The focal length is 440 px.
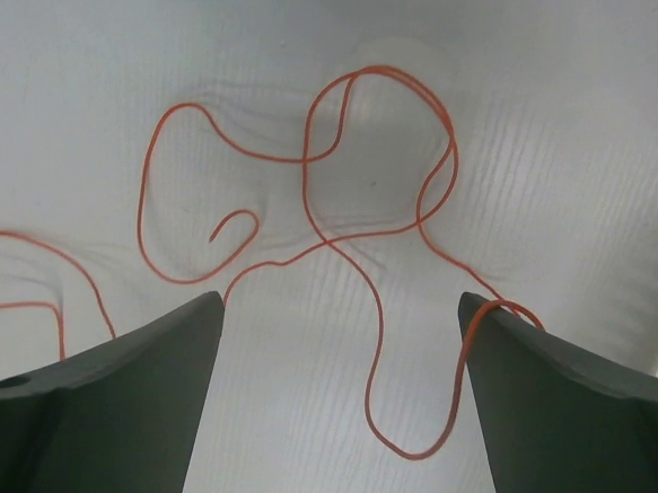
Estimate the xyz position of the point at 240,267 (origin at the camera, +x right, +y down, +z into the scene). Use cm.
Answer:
(-4.7, 1.2, 23.6)

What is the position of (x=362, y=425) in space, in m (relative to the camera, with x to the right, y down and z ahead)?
(0.020, 0.106, 0.255)

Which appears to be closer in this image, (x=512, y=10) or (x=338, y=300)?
(x=512, y=10)

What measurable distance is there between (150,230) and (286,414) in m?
0.131

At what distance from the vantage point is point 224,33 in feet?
0.663

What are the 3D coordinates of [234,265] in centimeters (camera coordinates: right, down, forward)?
(-5.0, 1.0, 23.6)

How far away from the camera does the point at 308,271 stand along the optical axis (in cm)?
23.1

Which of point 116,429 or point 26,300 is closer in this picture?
point 116,429

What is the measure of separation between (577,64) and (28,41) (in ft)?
0.827

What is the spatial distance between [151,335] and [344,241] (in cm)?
13.1

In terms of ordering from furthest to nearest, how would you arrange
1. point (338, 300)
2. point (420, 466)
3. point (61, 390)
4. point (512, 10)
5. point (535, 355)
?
1. point (420, 466)
2. point (338, 300)
3. point (512, 10)
4. point (535, 355)
5. point (61, 390)

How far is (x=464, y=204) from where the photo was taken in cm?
20.8

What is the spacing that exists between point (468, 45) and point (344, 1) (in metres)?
0.057

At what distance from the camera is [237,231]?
0.230 meters

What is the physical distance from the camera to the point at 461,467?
25.4cm

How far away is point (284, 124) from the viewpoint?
21.0 cm

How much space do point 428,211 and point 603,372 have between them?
13.8cm

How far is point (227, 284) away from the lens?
240 mm

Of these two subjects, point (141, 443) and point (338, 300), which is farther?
point (338, 300)

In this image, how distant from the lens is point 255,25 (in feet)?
0.653

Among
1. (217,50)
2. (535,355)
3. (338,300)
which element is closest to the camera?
(535,355)

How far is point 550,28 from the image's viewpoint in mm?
182

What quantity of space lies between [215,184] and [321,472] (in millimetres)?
186
